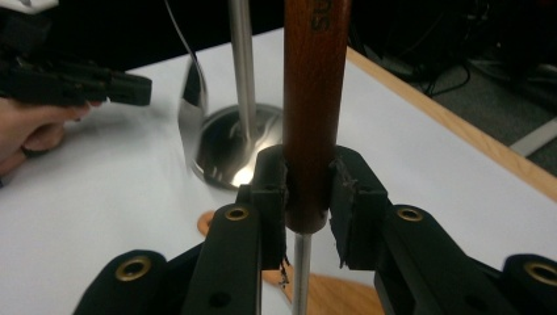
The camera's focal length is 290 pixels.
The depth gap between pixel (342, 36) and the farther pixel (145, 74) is 36.1 cm.
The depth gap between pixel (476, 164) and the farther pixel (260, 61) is 13.8 cm.
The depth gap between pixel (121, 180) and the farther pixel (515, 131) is 97.6 cm.
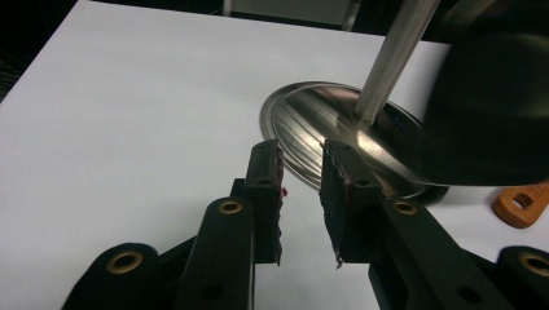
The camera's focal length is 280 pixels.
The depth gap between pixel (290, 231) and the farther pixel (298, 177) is 2.8 cm.
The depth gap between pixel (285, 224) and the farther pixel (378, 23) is 163.5 cm.
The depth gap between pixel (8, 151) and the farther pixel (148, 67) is 8.6 cm.
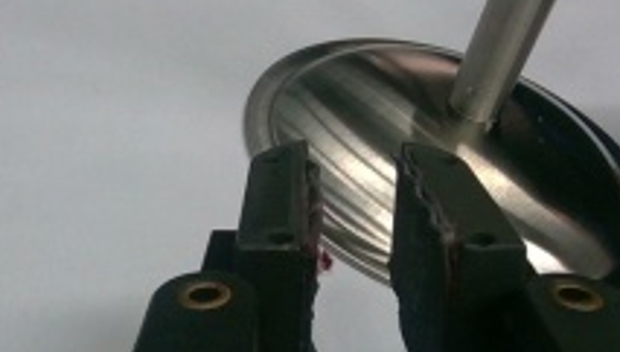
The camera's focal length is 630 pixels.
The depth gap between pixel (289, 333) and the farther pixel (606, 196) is 14.1 cm.
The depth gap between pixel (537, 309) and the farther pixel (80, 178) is 11.2 cm.
